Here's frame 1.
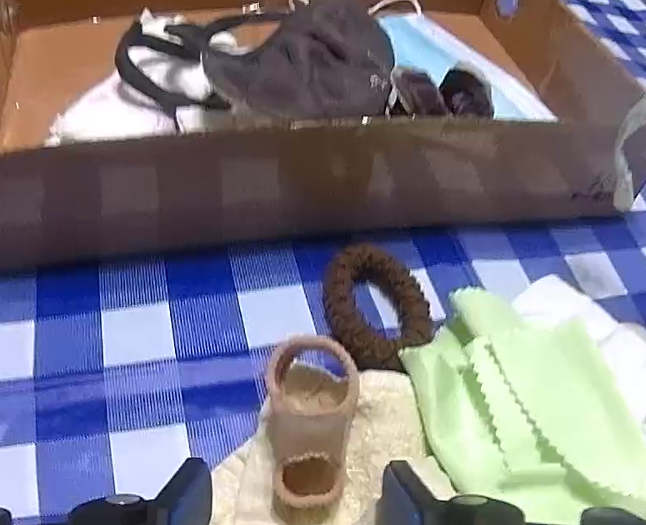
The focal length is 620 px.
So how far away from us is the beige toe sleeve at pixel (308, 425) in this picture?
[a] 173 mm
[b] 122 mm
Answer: a
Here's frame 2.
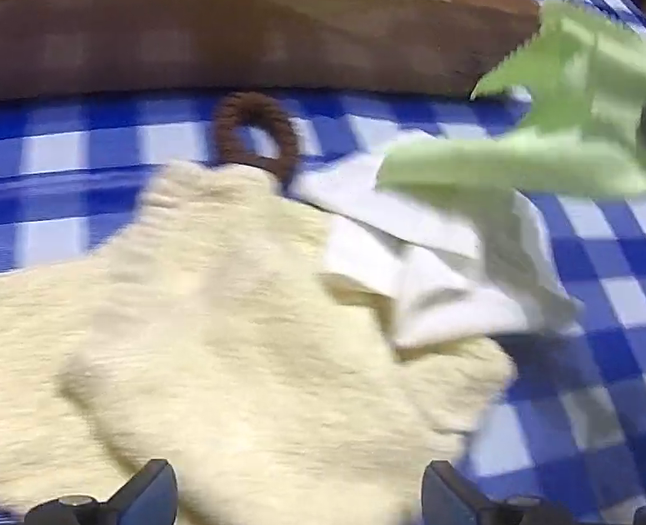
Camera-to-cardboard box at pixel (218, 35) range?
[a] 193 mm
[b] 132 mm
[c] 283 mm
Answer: c
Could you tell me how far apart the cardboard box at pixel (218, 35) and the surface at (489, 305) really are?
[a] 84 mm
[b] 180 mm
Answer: b
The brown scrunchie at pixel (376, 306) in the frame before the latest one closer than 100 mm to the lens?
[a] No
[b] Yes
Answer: a
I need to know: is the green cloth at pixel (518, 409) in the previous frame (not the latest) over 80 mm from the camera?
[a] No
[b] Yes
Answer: b
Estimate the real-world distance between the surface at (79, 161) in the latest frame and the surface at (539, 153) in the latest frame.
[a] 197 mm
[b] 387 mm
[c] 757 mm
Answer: a
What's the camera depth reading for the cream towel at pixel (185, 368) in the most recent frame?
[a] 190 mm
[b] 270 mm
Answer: a
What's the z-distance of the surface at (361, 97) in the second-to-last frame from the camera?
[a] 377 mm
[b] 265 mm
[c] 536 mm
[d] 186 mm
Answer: b
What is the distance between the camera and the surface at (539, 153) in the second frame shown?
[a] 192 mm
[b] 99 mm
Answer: a
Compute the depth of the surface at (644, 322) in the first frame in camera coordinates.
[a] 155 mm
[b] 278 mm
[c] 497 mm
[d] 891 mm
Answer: b
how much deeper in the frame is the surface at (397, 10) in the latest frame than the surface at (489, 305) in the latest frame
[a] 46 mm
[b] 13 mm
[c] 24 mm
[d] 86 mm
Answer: d
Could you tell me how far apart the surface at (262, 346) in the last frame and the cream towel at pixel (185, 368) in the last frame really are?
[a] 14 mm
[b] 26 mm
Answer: b
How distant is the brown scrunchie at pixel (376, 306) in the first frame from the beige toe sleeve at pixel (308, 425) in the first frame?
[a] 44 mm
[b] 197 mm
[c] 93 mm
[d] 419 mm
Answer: c
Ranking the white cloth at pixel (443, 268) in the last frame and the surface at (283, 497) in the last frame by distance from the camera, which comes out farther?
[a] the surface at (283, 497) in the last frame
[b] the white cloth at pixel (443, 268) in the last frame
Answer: b
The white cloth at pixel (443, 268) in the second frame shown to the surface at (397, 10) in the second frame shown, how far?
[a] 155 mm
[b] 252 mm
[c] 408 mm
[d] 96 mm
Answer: a
